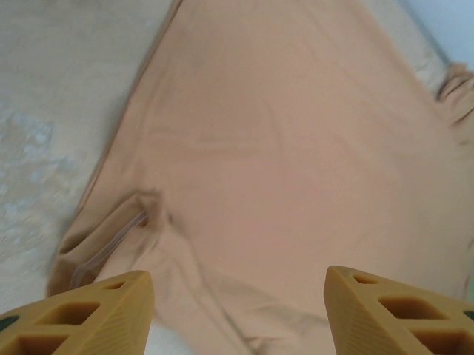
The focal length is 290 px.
What lateral offset separates the tan cloth located at (281, 148) from the gripper's fingertips in cm? No need to be exact.
=> right 4 centimetres
So how far away from us is the tan cloth located at (281, 148) in this picture in cm? No need to be exact.
=> approximately 27 centimetres
